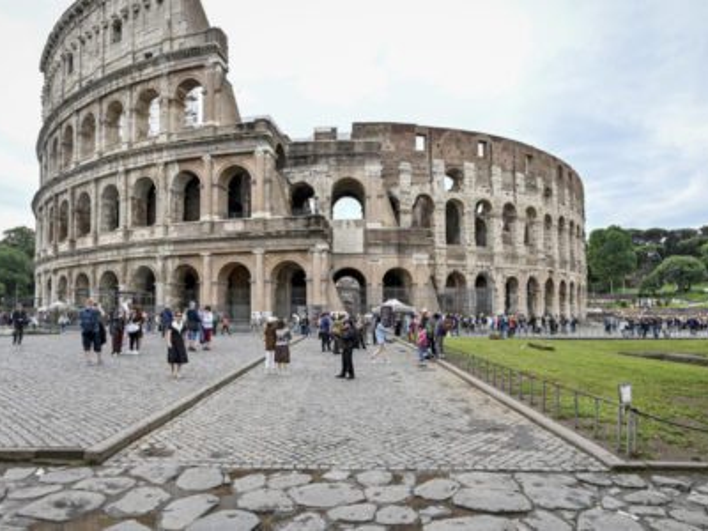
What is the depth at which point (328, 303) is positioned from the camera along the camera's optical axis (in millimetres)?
25945

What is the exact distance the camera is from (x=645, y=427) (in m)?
6.54

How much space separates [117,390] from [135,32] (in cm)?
2822

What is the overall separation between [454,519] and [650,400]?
242 inches

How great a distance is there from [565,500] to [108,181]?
31070 mm

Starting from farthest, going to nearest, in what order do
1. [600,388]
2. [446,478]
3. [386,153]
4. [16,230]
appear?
[16,230] → [386,153] → [600,388] → [446,478]

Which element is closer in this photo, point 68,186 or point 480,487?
point 480,487

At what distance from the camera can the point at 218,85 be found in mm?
27378

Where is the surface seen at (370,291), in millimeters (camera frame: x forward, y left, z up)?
(29532, -947, -1464)

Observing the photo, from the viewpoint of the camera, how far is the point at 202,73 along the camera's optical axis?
90.2 feet

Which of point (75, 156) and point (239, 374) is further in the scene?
point (75, 156)

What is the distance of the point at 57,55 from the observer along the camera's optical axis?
36.3 meters

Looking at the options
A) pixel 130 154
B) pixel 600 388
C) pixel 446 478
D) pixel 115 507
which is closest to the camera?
pixel 115 507

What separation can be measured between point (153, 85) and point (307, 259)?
1344 cm

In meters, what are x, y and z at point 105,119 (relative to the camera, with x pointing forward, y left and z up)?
(30.52, 14.87, 8.73)

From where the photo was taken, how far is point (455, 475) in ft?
15.5

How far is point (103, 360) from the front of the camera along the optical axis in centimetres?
1287

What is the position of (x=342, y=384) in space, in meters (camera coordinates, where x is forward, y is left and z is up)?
(9.94, 0.23, -2.30)

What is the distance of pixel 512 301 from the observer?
37.1m

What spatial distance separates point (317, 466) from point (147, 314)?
24370 millimetres

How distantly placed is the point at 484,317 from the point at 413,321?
12.3m

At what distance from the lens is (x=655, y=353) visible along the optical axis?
17.2m

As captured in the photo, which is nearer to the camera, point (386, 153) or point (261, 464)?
point (261, 464)
